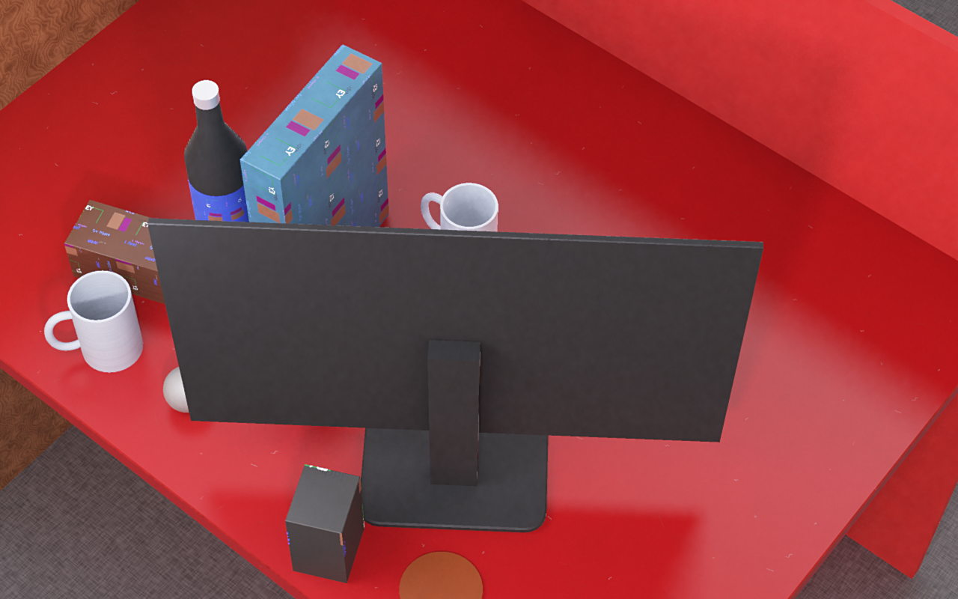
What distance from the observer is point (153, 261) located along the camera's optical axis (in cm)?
233.5

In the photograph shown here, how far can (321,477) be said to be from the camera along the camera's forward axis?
2107 millimetres

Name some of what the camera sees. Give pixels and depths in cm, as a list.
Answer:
- bottle (215, 161): 225.5 cm
- box (325, 523): 207.4 cm

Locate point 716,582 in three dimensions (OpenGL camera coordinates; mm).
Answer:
(273, -325, -2174)

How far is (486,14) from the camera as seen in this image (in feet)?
8.776

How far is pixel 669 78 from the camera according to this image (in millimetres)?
2585

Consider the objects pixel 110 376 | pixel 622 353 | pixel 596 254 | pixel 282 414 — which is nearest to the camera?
pixel 596 254

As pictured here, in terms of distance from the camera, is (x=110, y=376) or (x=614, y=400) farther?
(x=110, y=376)

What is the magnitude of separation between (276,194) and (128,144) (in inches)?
17.90

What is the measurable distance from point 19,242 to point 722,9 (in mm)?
949

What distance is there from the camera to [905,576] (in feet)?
9.962

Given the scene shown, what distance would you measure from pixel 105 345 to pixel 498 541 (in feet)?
1.732

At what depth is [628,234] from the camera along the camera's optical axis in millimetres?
2457

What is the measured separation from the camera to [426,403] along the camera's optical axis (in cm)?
213.3

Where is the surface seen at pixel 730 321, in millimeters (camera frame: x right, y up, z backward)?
(262, -23, -1975)

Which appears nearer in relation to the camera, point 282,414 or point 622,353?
point 622,353

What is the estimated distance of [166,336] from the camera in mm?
2359

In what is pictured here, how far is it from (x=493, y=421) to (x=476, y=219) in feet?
1.159
